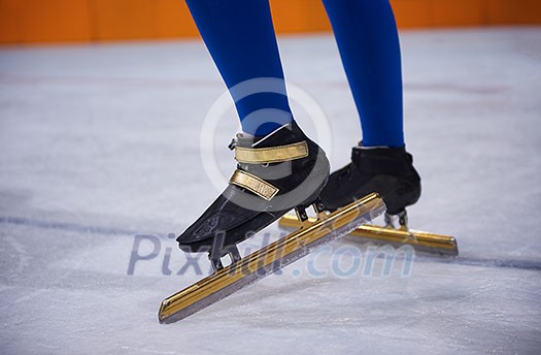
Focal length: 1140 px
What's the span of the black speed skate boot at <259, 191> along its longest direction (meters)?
0.3
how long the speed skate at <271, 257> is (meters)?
0.4
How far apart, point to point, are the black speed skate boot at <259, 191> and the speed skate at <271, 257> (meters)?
0.1
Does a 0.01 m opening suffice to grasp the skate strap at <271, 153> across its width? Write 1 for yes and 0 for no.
0
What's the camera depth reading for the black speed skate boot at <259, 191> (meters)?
1.8
